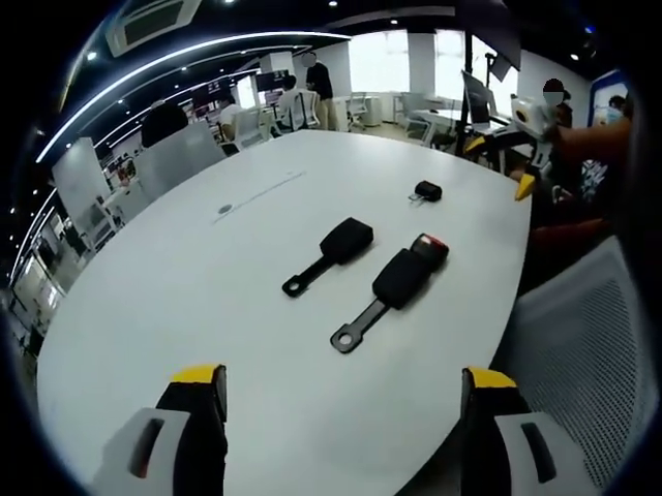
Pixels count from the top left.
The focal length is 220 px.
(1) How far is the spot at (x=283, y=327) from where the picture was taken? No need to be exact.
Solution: 26 cm
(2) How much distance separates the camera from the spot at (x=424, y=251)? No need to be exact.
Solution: 29 cm
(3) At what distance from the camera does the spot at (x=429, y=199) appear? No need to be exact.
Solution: 42 cm
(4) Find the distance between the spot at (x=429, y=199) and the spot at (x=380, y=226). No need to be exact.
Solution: 14 cm
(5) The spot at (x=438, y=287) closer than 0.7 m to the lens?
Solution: Yes
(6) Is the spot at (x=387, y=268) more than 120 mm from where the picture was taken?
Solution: Yes
